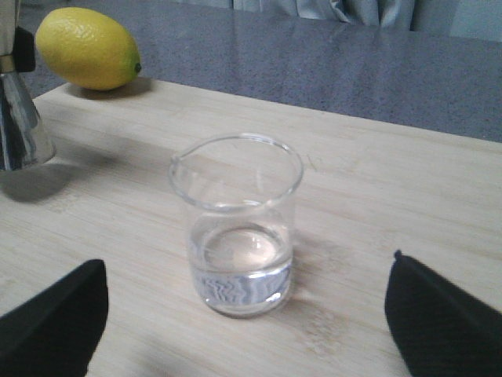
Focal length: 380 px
gap fingertips the lemon (meters) = 0.264
the jigger left-right offset (meters) = left 0.122
depth at the jigger (meters) = 0.210
the jigger up/down from approach axis (gripper frame) (meters) = up 0.015
